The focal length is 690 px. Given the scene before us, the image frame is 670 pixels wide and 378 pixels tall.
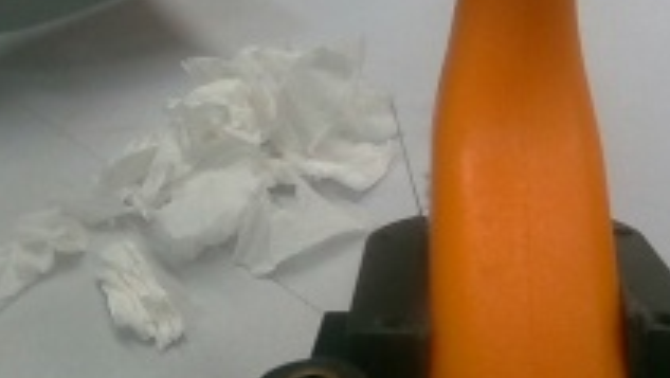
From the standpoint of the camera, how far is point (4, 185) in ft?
1.16

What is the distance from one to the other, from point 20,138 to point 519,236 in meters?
0.36

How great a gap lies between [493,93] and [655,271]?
0.103 ft

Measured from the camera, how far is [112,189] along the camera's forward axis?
30.2 cm

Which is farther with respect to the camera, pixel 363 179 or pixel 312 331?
pixel 363 179

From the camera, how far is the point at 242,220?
0.868ft

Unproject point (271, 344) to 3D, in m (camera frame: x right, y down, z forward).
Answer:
(-0.021, 0.053, 0.235)

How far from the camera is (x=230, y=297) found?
258mm

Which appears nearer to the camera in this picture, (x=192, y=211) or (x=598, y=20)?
(x=192, y=211)

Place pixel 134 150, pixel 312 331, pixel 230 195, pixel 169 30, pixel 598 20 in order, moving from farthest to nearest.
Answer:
pixel 169 30 > pixel 598 20 > pixel 134 150 > pixel 230 195 > pixel 312 331

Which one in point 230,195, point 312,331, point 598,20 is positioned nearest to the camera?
point 312,331

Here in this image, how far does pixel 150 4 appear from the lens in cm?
49.8

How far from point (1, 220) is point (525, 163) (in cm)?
29.9

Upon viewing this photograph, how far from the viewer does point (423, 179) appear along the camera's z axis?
0.29 m

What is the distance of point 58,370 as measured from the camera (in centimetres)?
24.9

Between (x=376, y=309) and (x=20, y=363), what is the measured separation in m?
0.21

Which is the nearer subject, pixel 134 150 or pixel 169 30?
pixel 134 150

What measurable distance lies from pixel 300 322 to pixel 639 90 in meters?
0.19

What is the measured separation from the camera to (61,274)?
290 millimetres

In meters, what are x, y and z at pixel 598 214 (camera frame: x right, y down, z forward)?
(0.033, 0.003, 0.082)

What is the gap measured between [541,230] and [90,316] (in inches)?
8.75

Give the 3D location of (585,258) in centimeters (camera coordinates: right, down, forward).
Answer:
(3.0, 0.8, 7.9)

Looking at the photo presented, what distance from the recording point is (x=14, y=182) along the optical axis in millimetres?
354
